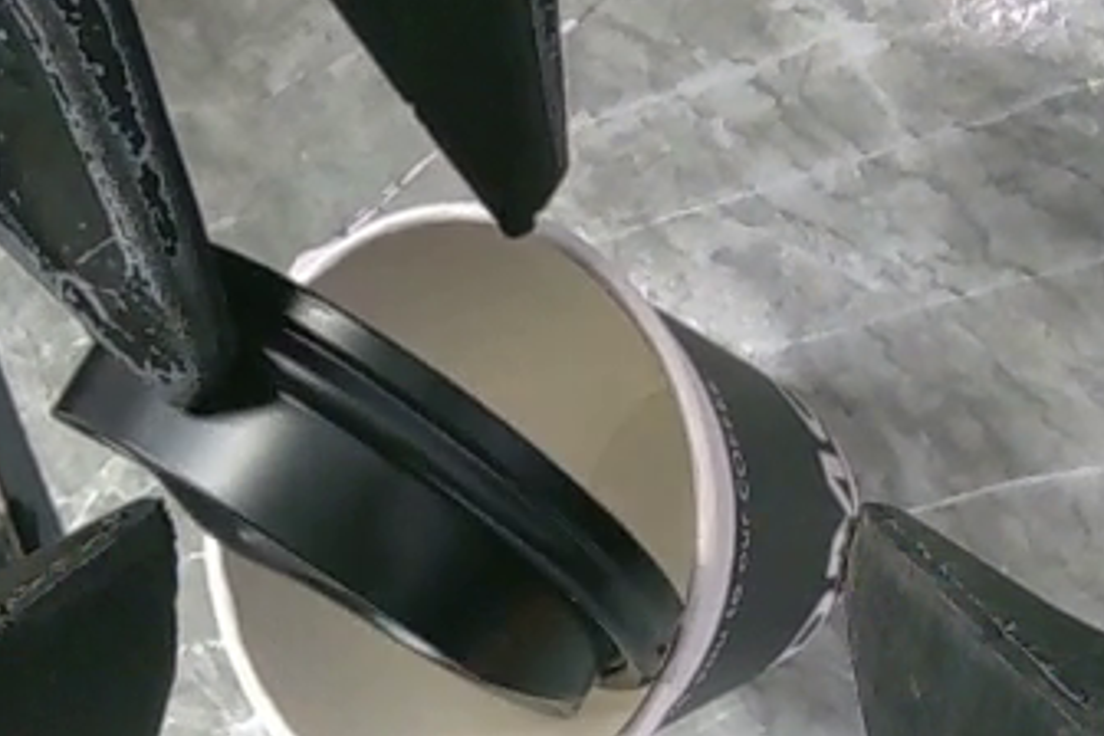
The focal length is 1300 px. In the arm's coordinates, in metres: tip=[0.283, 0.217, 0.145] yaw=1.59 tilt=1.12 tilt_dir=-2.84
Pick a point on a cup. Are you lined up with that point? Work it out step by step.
Cup: pixel (717, 471)
Going straight down, the gripper lands at: (510, 534)
Gap right in the picture ≈ 0.012 m
Gap up in the picture ≈ 0.009 m
Picture right, in the arm's axes = (cos(yaw), sin(yaw)) = (cos(1.59), sin(1.59)) = (-0.019, 1.000)
Picture up, in the arm's axes = (-sin(yaw), cos(yaw)) = (-1.000, -0.019)
Move = gap right * picture right + gap up * picture up = 0.012 * (-0.019, 1.000) + 0.009 * (-1.000, -0.019) = (-0.009, 0.012) m
New position = tip + move = (0.283, 0.217) + (-0.009, 0.012) = (0.274, 0.229) m
Distance to move = sqrt((-0.009)^2 + 0.012^2) = 0.015 m
Lined up (within 0.02 m)? 0.015 < 0.02, so yes
